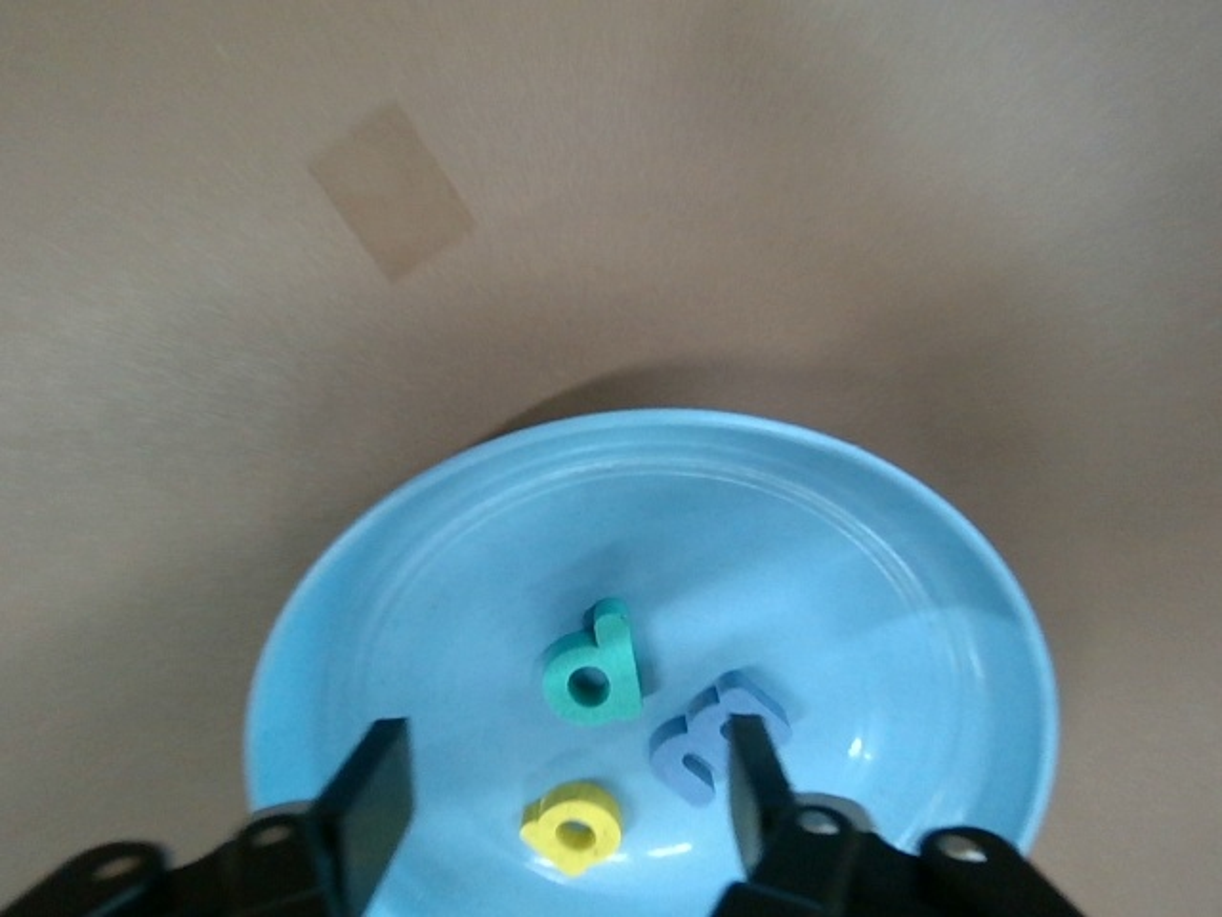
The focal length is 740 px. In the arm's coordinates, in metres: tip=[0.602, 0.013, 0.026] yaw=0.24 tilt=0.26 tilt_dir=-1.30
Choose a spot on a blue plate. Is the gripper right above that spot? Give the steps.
Blue plate: pixel (650, 631)
Where the gripper would land: (574, 682)
Error right in the picture ≈ 0.019 m
Error up in the picture ≈ 0.012 m
Picture right, in the arm's axes = (cos(yaw), sin(yaw)) = (cos(0.24), sin(0.24)) = (0.971, 0.238)
Picture up, in the arm's axes = (-sin(yaw), cos(yaw)) = (-0.238, 0.971)
Move = error right × picture right + error up × picture up = 0.019 × (0.971, 0.238) + 0.012 × (-0.238, 0.971) = (0.016, 0.016) m
New position = tip + move = (0.602, 0.013) + (0.016, 0.016) = (0.618, 0.029) m
Distance to move = √(0.016² + 0.016²) = 0.023 m
Lined up (within 0.02 m)? 0.023 ≥ 0.02, so no
